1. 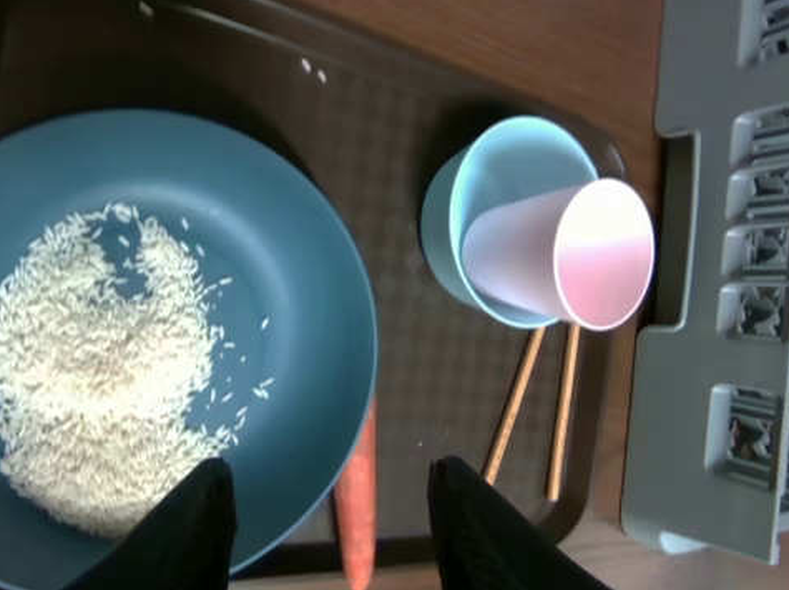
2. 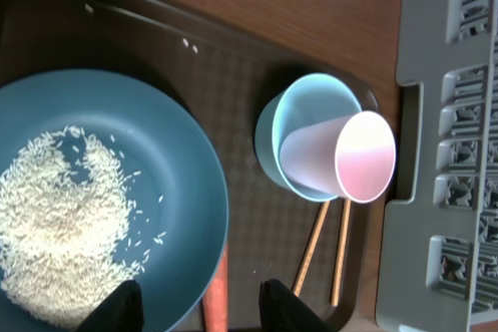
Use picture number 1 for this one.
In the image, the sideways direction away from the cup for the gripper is left.
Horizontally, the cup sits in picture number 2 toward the right.
